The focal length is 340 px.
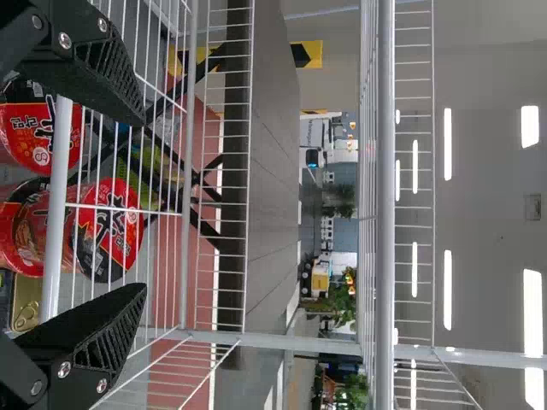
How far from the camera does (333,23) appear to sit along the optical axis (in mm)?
1546

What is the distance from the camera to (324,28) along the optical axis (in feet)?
5.107

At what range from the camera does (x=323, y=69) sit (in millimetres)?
1657
